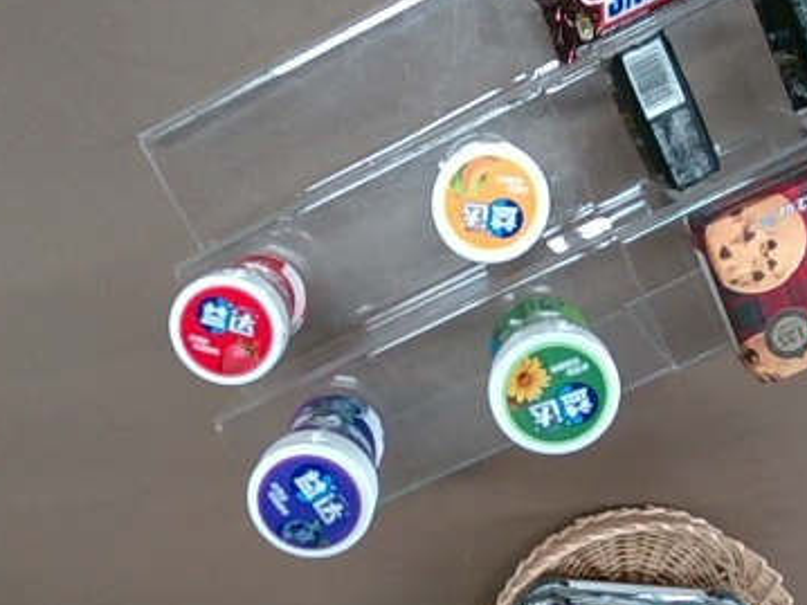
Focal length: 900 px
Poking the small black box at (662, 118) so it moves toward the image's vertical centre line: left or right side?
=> Right
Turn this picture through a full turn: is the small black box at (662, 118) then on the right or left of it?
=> Right
